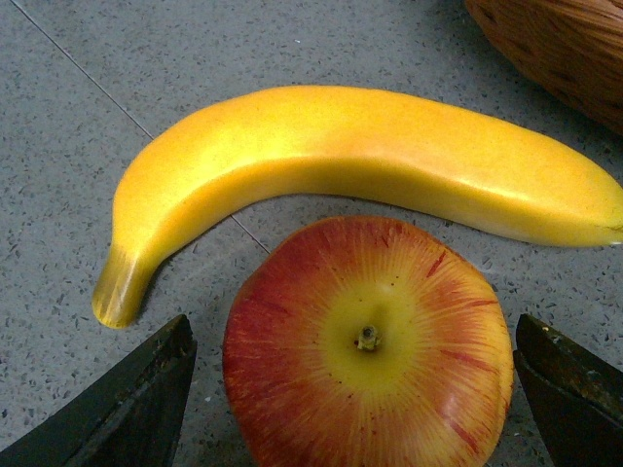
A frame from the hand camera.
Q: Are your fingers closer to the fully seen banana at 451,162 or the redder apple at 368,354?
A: The redder apple
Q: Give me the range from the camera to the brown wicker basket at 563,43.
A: 0.134 meters
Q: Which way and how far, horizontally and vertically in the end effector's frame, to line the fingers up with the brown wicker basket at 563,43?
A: Right 0.079 meters; up 0.061 meters
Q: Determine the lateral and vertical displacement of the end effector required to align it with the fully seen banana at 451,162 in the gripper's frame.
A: Right 0.038 meters; up 0.027 meters
